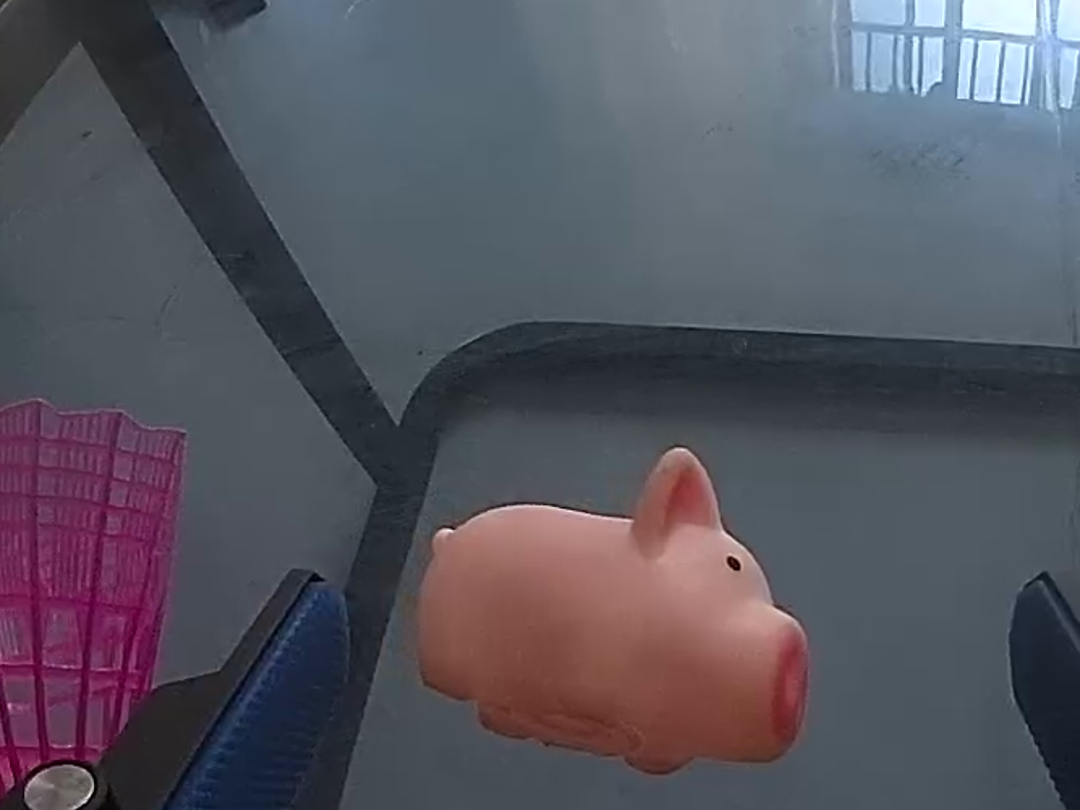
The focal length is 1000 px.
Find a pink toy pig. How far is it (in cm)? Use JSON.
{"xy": [609, 637], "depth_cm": 10.2}
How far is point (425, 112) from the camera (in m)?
0.214
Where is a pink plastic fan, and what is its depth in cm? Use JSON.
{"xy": [39, 592], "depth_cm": 11.0}
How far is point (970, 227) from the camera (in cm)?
17.4
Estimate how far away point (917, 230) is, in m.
0.175
